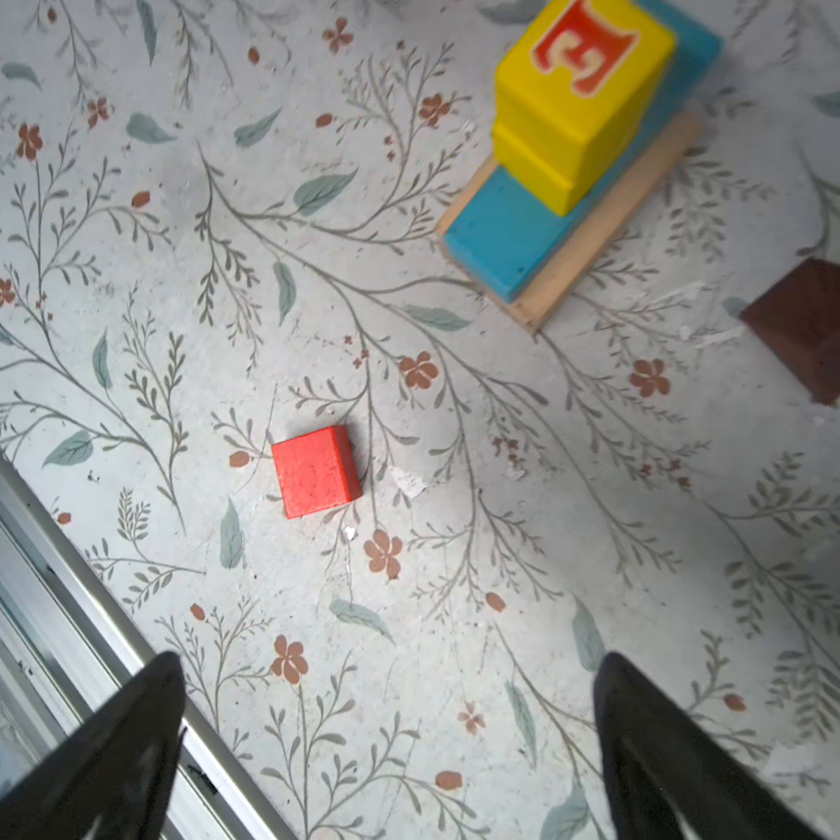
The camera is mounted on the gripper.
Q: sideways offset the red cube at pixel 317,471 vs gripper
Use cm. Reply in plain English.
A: In the left-right direction, the red cube at pixel 317,471 is displaced from the claw by 2.8cm to the left.
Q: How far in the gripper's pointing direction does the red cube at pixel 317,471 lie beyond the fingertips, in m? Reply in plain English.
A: The along-axis distance from the fingertips to the red cube at pixel 317,471 works out to 0.101m.
